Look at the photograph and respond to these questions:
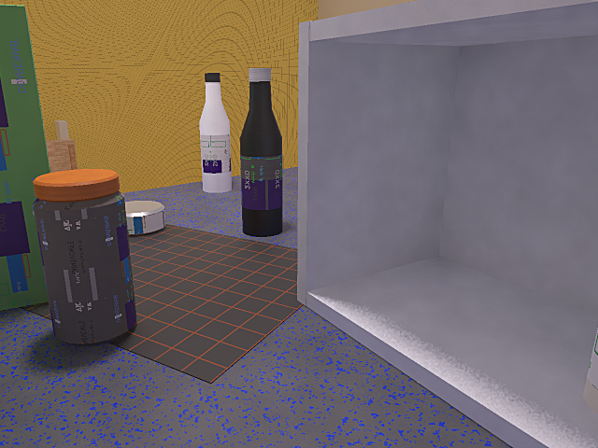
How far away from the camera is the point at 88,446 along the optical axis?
28.0 centimetres

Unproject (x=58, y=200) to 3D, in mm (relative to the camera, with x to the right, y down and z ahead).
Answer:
(-183, -18, 344)

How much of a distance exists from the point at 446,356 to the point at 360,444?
10.5cm

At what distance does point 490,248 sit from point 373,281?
0.127m

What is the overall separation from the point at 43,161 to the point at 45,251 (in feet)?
0.365

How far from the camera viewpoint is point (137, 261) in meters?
0.571

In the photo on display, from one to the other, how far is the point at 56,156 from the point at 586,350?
2.638m

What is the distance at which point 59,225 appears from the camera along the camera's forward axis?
34.7 cm

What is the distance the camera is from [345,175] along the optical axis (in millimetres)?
451

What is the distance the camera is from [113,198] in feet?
1.213

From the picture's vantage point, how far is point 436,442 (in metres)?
0.294

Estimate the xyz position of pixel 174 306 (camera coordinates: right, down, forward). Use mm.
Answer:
(-124, 82, 457)

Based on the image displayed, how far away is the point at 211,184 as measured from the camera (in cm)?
93.1

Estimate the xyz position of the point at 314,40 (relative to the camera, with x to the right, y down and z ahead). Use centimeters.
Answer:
(1.2, -15.1, 38.8)

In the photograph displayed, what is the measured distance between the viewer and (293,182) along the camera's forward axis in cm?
103.4

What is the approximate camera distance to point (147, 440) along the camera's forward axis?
0.287 metres

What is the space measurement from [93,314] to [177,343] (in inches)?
2.86
